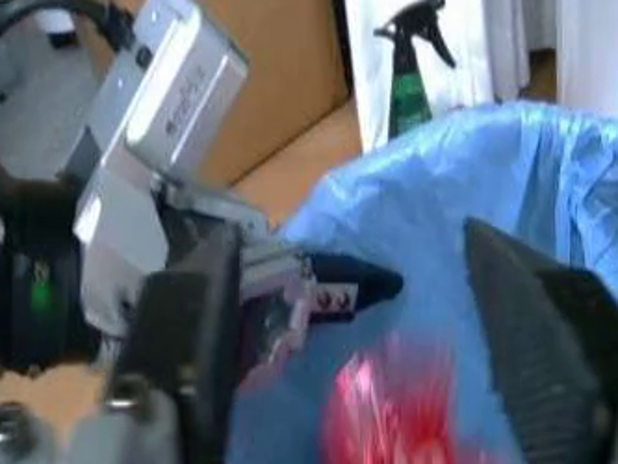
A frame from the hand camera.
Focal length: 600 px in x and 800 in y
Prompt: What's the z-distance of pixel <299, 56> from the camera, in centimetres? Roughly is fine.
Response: About 102cm.

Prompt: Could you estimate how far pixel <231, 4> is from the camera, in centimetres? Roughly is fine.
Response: Maybe 93cm.

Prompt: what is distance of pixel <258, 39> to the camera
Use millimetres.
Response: That's 970mm.

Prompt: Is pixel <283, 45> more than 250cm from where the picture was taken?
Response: no

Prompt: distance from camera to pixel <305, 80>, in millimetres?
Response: Looks like 1043mm.

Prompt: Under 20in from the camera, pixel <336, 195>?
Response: yes

